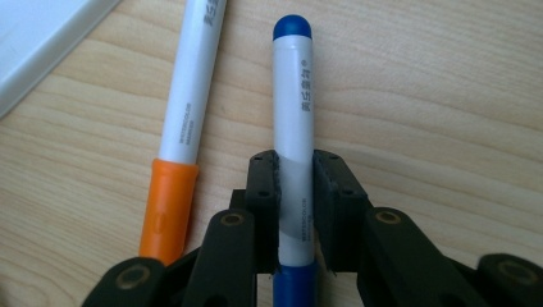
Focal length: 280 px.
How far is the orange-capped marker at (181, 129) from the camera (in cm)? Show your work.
Physical size ≈ 1.4 cm
Edge pixels: (163, 127), (200, 133)
Size in the image = sqrt((200 - 163)^2 + (133 - 127)^2) = 37 px
Distance = focal length * physical size / size in the image = 280 * 1.4 / 37 = 10.6 cm
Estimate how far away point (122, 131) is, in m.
0.12
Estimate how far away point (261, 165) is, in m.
0.08
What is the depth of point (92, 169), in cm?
12.2
